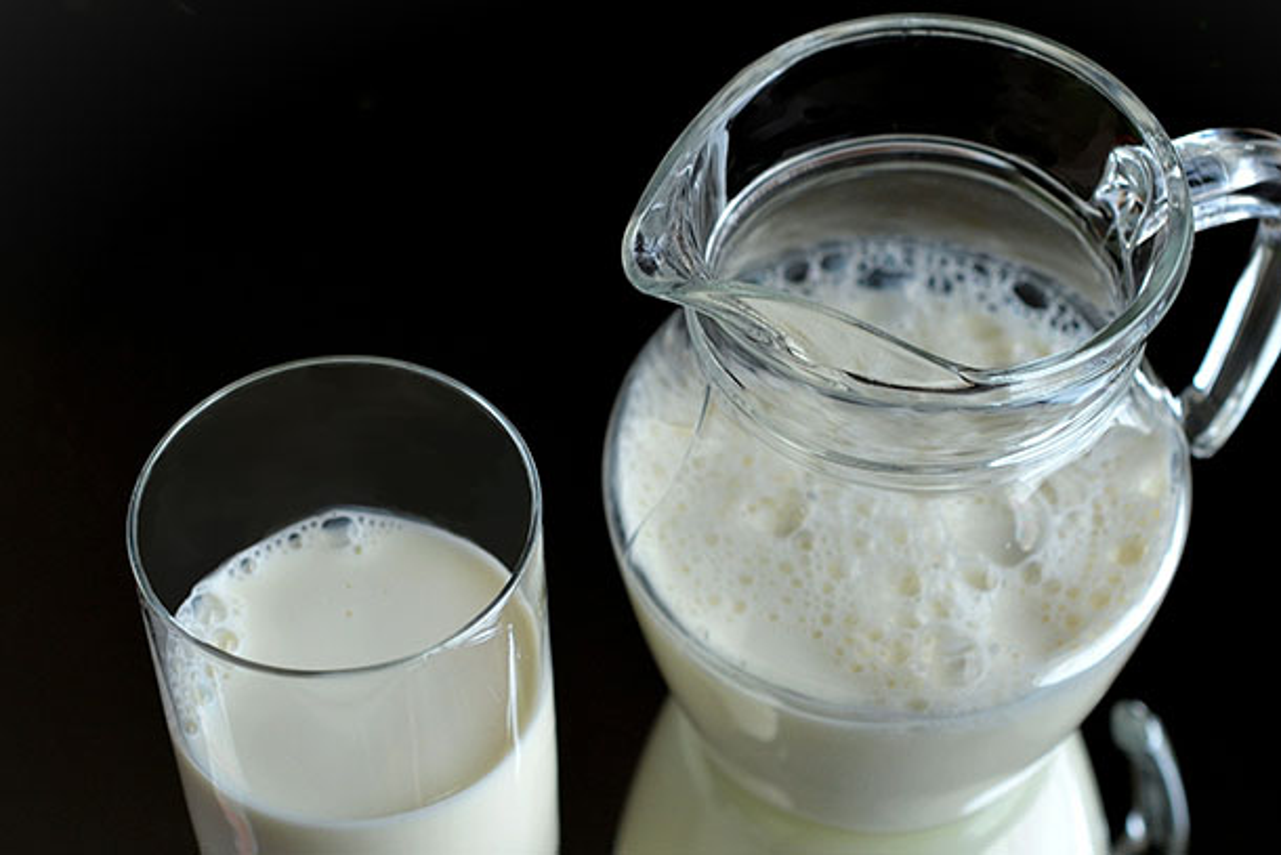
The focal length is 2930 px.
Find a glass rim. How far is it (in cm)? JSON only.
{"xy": [1002, 36], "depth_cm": 56.5}
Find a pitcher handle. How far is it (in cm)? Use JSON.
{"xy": [1267, 276], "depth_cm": 57.6}
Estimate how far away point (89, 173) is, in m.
0.710
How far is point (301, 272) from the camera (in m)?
0.696
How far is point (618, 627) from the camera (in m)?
0.643
